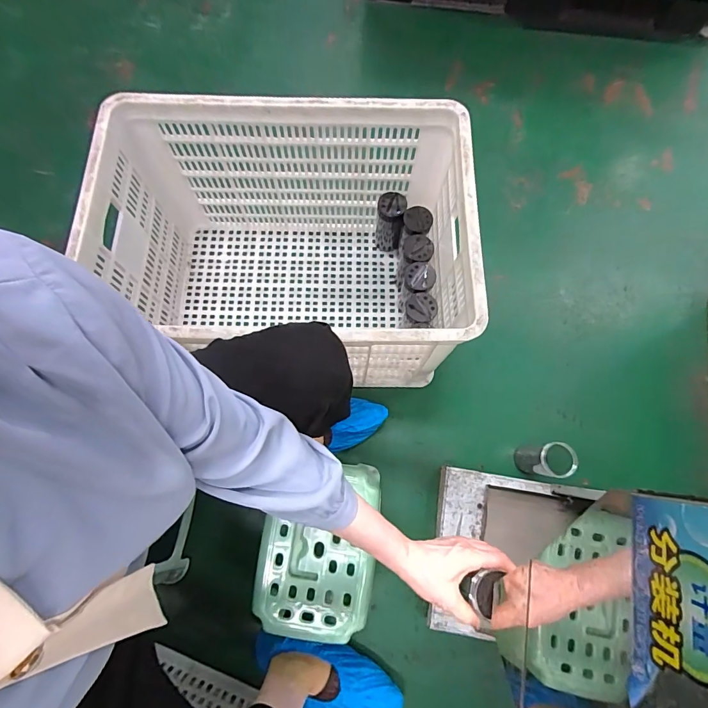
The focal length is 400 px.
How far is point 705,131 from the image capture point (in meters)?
1.006

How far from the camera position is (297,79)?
108.9cm

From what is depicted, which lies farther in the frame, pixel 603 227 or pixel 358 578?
pixel 603 227

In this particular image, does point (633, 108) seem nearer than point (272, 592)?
No

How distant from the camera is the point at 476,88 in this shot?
3.469 feet

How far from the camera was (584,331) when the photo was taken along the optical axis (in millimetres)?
903

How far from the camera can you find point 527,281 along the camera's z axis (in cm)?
92.4

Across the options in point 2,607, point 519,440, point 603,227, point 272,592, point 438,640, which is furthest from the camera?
point 603,227

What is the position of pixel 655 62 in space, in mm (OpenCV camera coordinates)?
(784, -759, 1031)

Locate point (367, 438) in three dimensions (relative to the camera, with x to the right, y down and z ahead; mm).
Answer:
(30, 182, 854)

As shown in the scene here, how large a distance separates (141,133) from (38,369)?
25.16 inches

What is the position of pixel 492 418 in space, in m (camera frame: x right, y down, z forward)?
(0.306, 0.143, 0.874)

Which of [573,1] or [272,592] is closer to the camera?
[272,592]

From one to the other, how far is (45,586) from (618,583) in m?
0.546

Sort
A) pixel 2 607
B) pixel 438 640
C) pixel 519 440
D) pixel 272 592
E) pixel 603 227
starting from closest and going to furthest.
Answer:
pixel 2 607 < pixel 272 592 < pixel 438 640 < pixel 519 440 < pixel 603 227

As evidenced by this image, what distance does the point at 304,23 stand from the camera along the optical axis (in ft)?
3.485

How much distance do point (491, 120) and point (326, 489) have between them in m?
1.035

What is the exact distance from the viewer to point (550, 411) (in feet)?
2.840

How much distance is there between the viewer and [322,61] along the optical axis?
3.498 ft

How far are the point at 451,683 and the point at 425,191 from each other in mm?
935

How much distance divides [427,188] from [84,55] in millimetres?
938

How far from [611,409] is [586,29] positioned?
1075 millimetres

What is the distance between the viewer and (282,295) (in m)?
0.932
